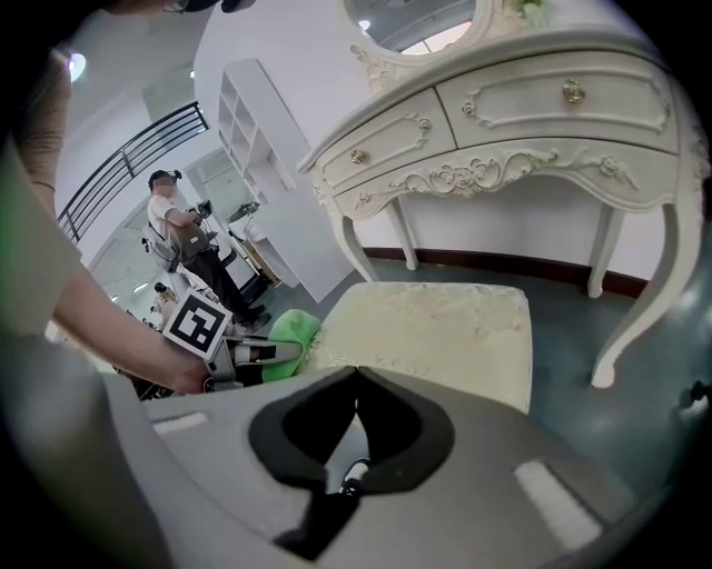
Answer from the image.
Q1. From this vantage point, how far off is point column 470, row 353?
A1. About 6.5 in from the camera.

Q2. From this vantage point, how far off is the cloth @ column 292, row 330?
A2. About 10.7 in from the camera.

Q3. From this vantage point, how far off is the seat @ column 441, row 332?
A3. About 8.0 in from the camera.

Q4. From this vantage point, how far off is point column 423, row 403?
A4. About 2.3 in from the camera.

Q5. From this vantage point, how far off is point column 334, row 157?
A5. About 14.9 in from the camera.

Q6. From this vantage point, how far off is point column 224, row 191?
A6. About 125.4 in from the camera.

